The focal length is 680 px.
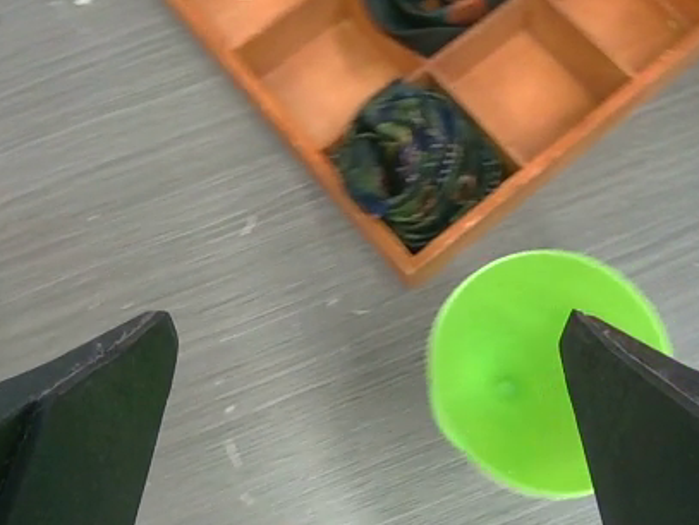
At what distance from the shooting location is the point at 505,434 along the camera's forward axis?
22.9 centimetres

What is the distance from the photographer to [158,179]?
0.436 m

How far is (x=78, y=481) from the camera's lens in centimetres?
10.5

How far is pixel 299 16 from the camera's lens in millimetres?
414

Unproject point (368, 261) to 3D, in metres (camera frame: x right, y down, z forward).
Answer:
(0.012, -0.001, 0.411)

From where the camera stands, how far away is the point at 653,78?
372 mm

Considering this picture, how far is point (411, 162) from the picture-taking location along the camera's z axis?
0.345 metres

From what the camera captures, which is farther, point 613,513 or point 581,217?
point 581,217

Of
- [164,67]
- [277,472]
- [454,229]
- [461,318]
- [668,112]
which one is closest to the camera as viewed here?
[461,318]

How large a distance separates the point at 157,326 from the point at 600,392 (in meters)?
0.089

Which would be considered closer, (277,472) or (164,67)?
(277,472)

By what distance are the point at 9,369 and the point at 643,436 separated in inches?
15.82

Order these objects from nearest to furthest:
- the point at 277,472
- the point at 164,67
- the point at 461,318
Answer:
1. the point at 461,318
2. the point at 277,472
3. the point at 164,67

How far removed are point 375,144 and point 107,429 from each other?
276 millimetres

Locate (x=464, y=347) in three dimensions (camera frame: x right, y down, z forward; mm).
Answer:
(41, 30, 239)

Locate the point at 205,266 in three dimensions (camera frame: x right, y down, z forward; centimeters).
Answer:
(-8.8, 0.2, 41.9)

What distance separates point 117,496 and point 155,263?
31.5cm

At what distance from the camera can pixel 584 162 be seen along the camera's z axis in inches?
16.28

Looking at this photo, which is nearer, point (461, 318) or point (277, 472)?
point (461, 318)

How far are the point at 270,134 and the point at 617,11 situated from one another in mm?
240

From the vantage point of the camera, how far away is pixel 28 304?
1.391 ft

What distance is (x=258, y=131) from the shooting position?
17.23 inches

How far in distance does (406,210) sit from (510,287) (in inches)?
4.88
